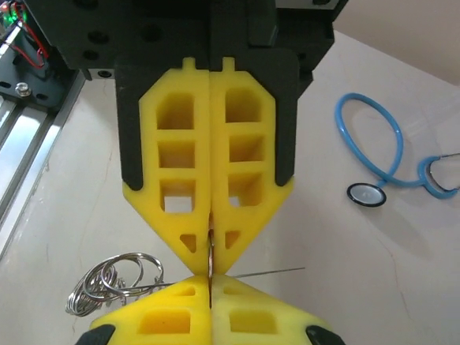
To bring the tool in line with the stethoscope, nudge it right.
Depth-wise, along the approach, the stethoscope lies in front of the fingers by twenty-seven centimetres.
